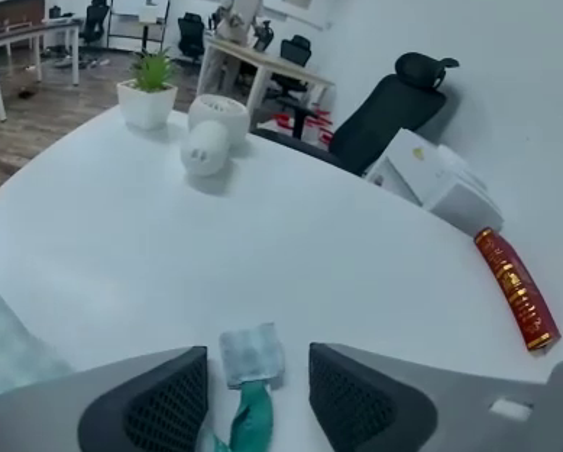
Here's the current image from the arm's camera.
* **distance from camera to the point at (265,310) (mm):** 137
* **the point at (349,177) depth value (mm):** 342
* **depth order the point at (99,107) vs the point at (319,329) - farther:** point at (99,107)
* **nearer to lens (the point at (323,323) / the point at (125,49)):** point at (323,323)
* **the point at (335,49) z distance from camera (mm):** 2536
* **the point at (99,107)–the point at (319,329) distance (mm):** 2671
